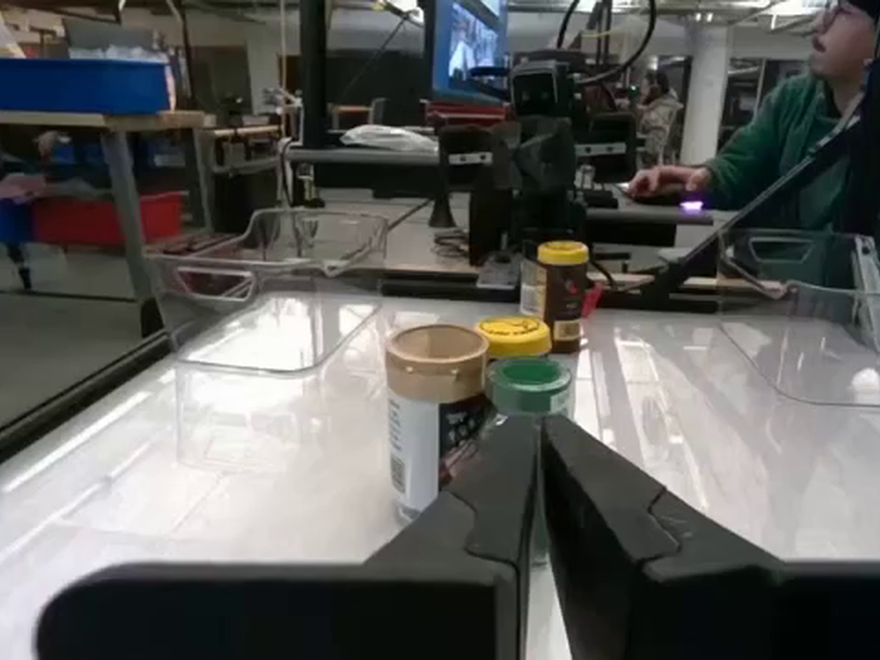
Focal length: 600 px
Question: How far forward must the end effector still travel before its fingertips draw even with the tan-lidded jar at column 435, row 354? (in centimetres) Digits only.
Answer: 20.2

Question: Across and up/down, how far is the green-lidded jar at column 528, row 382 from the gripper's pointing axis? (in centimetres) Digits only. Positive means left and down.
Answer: -0.9, 5.1

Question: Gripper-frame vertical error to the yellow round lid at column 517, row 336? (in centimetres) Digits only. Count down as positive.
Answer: 5.7

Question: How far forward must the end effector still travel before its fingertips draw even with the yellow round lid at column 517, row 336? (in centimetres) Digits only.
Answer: 21.5

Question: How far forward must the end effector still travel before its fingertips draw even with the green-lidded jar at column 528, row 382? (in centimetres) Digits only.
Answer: 13.9

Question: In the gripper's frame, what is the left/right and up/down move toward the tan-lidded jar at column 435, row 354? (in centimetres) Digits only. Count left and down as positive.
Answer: 3.7, 6.3

